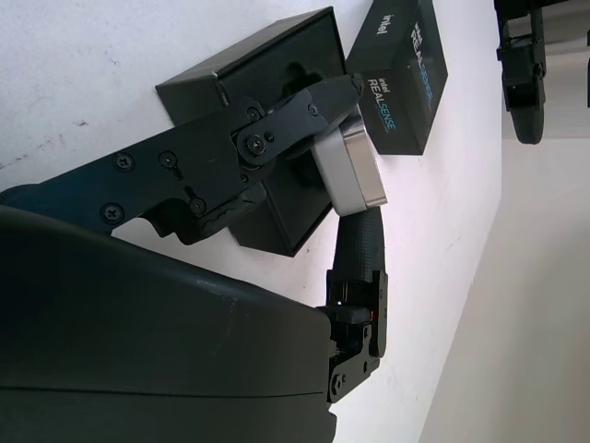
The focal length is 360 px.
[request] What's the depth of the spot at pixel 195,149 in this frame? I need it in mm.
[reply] Maybe 82 mm.
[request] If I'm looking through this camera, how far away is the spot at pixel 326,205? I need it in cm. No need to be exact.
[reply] Looks like 19 cm.
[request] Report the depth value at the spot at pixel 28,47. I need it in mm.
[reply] About 118 mm from the camera.
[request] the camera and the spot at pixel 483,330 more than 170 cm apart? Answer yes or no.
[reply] no
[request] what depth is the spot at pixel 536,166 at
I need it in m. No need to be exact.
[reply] About 1.13 m from the camera.
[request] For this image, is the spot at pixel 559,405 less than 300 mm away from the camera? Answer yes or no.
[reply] no
